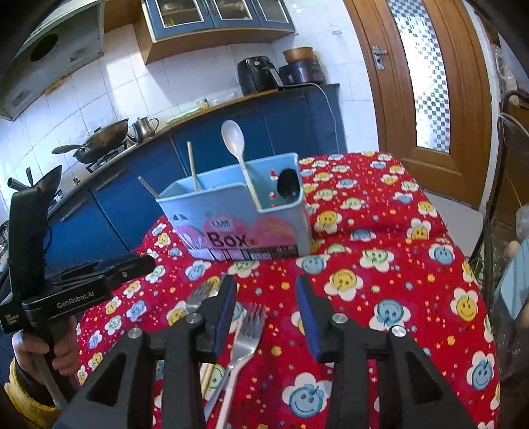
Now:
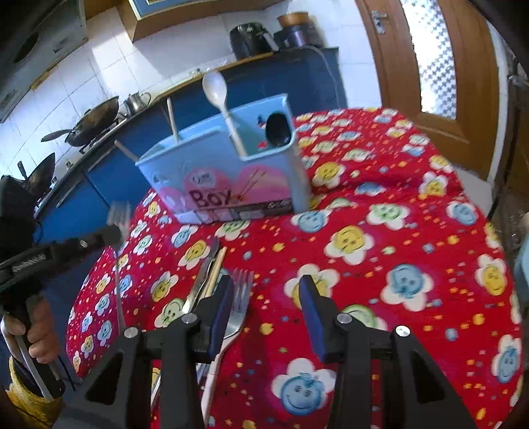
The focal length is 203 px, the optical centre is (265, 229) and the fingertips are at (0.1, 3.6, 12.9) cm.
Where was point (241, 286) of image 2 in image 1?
[255, 317]
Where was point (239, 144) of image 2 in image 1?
[254, 195]
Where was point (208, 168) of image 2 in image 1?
[228, 216]
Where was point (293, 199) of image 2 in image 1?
[298, 245]
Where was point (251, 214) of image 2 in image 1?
[260, 255]
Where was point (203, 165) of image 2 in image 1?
[222, 212]
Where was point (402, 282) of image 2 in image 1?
[386, 314]
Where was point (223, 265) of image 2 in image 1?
[237, 299]
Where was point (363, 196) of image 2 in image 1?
[357, 242]
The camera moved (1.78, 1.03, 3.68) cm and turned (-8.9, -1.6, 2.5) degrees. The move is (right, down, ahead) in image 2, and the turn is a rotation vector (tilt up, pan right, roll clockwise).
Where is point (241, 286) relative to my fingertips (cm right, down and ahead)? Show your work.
In image 1: (255, 317)
Lens distortion: small
Without the rotation = (255, 317) rotated by (8.9, 1.6, -2.5) degrees = (264, 282)
Parallax in x = 264 − 241 = 23 px
Pixels from centre = 264 − 265 = -1 px
Depth = (focal length × move right − pixels from centre × move ahead) ÷ parallax = (203 × 1.78 − (-1) × 3.68) ÷ 23 = (361.34 − (-3.68)) ÷ 23 = 365.02 ÷ 23 = 15.9 cm
Right of the camera = (x − centre x) × depth ÷ focal length = (241 − 265) × 15.9 ÷ 203 = -1.9 cm
Down from the camera = (y − centre y) × depth ÷ focal length = (286 − 229) × 15.9 ÷ 203 = 4.5 cm
Offset = (right, down, depth) − fingertips = (-1.9, 4.5, 15.9) − (0.1, 3.6, 12.9) = (-2.0, 0.9, 3.0) cm
Would closing now pinch that exact spot? no
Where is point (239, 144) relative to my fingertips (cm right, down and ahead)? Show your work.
In image 1: (254, 195)
Lens distortion: too large to triangulate
Depth by eye ≈ 19.3 cm
Right of the camera ≈ -2.6 cm
Down from the camera ≈ -8.7 cm
Offset = (right, down, depth) − fingertips = (-2.6, -8.7, 19.3) − (0.1, 3.6, 12.9) = (-2.7, -12.3, 6.4) cm
Would closing now pinch that exact spot? no
